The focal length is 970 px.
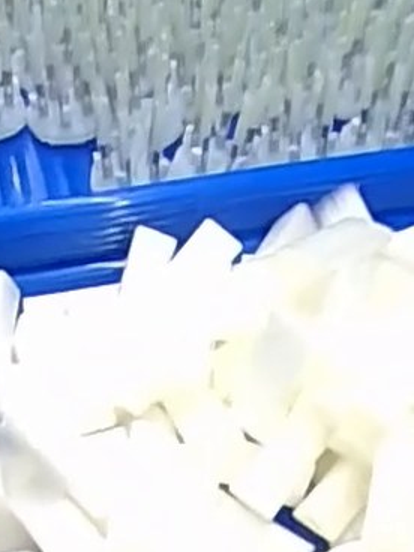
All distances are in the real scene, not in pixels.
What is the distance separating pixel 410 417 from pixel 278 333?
5.4cm

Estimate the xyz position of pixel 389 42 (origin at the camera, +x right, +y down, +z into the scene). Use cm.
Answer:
(8.4, -10.8, 47.6)

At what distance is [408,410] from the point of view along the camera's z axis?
32.0 cm

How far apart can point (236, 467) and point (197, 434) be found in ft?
0.060

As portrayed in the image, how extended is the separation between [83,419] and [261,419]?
64 mm

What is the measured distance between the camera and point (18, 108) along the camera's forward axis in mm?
481

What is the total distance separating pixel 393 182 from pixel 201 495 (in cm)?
17.1

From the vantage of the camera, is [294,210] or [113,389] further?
[294,210]

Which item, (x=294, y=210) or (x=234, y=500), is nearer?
(x=234, y=500)

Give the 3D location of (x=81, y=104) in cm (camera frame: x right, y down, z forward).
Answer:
(-6.1, -8.2, 47.2)

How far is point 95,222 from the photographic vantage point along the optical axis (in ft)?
1.353

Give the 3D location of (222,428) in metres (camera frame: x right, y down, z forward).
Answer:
(0.006, 0.054, 0.347)

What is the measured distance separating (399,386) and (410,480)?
3.1 centimetres

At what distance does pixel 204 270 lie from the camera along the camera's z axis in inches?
14.78

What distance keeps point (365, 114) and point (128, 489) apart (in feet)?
0.708

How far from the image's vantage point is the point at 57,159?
48.2 centimetres

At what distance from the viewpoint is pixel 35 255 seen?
16.37 inches

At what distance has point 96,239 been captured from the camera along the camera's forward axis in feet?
1.368

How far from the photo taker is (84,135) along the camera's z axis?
1.576 ft

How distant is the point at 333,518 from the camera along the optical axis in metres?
0.344
